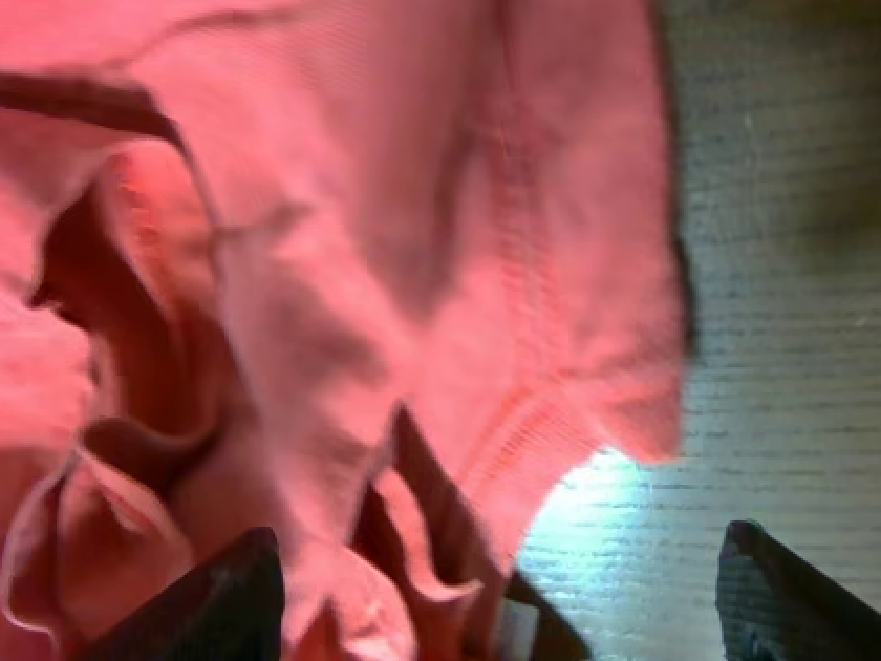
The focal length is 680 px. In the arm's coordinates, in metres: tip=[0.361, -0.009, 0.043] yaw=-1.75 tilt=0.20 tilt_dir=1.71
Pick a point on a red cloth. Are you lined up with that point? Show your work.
Red cloth: at (298, 162)
Going straight down, the gripper lands at: (540, 399)
Offset right in the picture ≈ -0.044 m
Offset up in the picture ≈ 0.045 m
Picture right, in the arm's axes = (cos(yaw), sin(yaw)) = (cos(-1.75), sin(-1.75)) = (-0.178, -0.984)
Picture up, in the arm's axes = (-sin(yaw), cos(yaw)) = (0.984, -0.178)
Move = offset right × picture right + offset up × picture up = -0.044 × (-0.178, -0.984) + 0.045 × (0.984, -0.178) = (0.052, 0.035) m
Goal = tip + move = (0.361, -0.009) + (0.052, 0.035) = (0.413, 0.026) m
Length of the move = √(0.052² + 0.035²) = 0.063 m
Lined up (within 0.02 m)? 0.063 ≥ 0.02, so no
